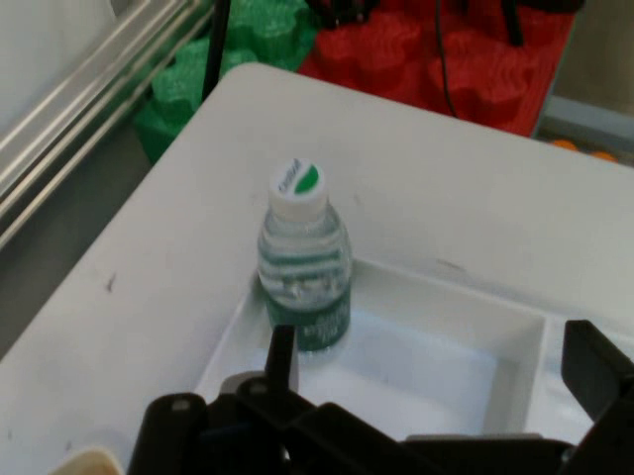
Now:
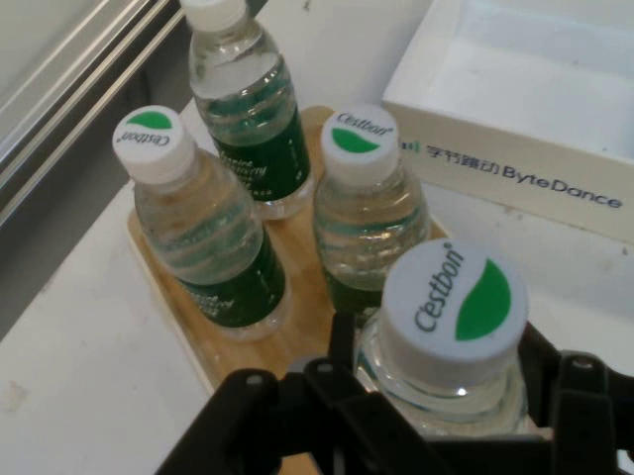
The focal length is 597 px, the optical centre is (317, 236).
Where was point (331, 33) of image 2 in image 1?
[132, 322]
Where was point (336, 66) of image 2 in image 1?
[132, 370]
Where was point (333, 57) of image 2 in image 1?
[130, 357]
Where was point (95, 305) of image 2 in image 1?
out of view
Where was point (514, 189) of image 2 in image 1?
out of view
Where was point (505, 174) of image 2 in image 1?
out of view
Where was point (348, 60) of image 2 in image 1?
[146, 362]
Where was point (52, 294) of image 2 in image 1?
out of view
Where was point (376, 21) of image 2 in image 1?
[184, 308]
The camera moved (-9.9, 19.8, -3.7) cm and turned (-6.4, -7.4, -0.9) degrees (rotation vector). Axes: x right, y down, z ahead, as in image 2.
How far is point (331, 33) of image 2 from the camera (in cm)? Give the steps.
Same point in image 1: (132, 322)
Lens distortion: small
Without the rotation = (132, 322) rotated by (6.4, 7.4, 0.9) degrees = (214, 251)
Disparity in y = 251 - 33 = 218 px
Pixels from centre = 251 - 236 = 15 px
Depth = (focal length * move down - pixels from centre * move ahead) / disparity = (597 * 19.8 - 15 * (-3.7)) / 218 = (11820.6 - (-55.5)) / 218 = 11876.1 / 218 = 54.5 cm
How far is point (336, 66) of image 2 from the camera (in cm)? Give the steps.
Same point in image 1: (132, 370)
Lens distortion: small
Without the rotation = (132, 370) rotated by (6.4, 7.4, 0.9) degrees = (215, 296)
Disparity in y = 296 - 66 = 230 px
Pixels from centre = 296 - 236 = 60 px
Depth = (focal length * move down - pixels from centre * move ahead) / disparity = (597 * 19.8 - 60 * (-3.7)) / 230 = (11820.6 - (-222)) / 230 = 12042.6 / 230 = 52.4 cm
